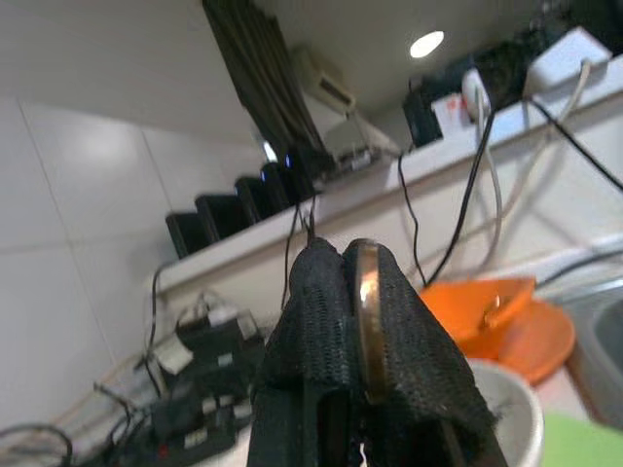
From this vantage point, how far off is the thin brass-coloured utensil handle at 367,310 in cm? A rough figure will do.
~7 centimetres.
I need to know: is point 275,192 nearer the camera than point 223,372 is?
Nope.
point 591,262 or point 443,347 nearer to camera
Point 443,347.
